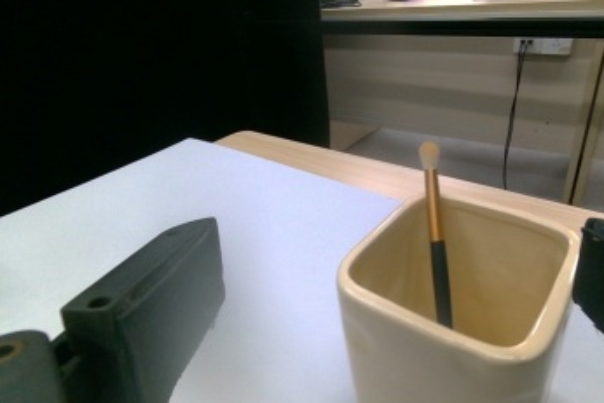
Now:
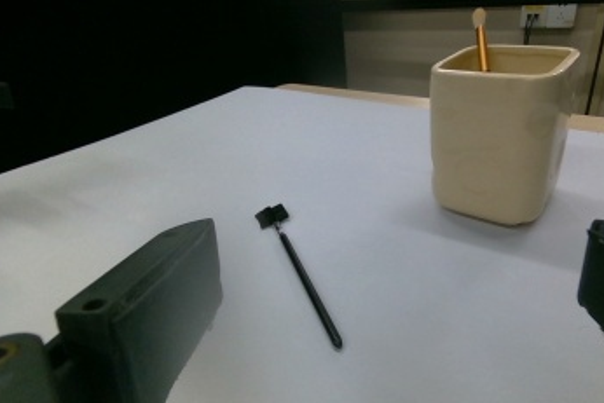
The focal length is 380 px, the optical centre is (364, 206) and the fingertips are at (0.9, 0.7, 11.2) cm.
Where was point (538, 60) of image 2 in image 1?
[516, 232]
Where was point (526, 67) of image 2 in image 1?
[499, 241]
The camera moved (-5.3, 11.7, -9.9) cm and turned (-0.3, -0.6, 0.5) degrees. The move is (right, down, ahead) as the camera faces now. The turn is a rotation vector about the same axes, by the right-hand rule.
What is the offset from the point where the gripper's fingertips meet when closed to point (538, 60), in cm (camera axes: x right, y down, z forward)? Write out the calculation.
Same point in image 1: (516, 232)
Lens distortion: small
Without the rotation = (516, 232) rotated by (0.3, 0.6, -0.5) degrees = (521, 229)
Shift in y = 229 - 60 = 169 px
Pixels from centre = 229 - 206 = 23 px
Depth = (focal length * move down - pixels from centre * move ahead) / shift = (380 * 11.7 - 23 * (-9.9)) / 169 = (4446 - (-227.7)) / 169 = 4673.7 / 169 = 27.7 cm
Right of the camera ≈ 12.8 cm
Down from the camera ≈ -10.8 cm
From the fingertips = (right, down, depth) - fingertips = (12.8, -10.8, 27.7) - (0.9, 0.7, 11.2) = (11.9, -11.5, 16.5) cm
Would closing now pinch that exact spot? no
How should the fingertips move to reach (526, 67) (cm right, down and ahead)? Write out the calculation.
Same point in image 1: (499, 241)
Lens distortion: small
Without the rotation = (499, 241) rotated by (0.3, 0.6, -0.5) degrees = (504, 238)
Shift in y = 238 - 67 = 171 px
Pixels from centre = 238 - 206 = 32 px
Depth = (focal length * move down - pixels from centre * move ahead) / shift = (380 * 11.7 - 32 * (-9.9)) / 171 = (4446 - (-316.8)) / 171 = 4762.8 / 171 = 27.9 cm
Right of the camera = (x - centre x) * depth / focal length = (526 - 364) * 27.9 / 380 = 11.9 cm
Down from the camera = (y - centre y) * depth / focal length = (67 - 206) * 27.9 / 380 = -10.2 cm
From the fingertips = (right, down, depth) - fingertips = (11.9, -10.2, 27.9) - (0.9, 0.7, 11.2) = (11.0, -10.9, 16.7) cm
Would closing now pinch that exact spot? no
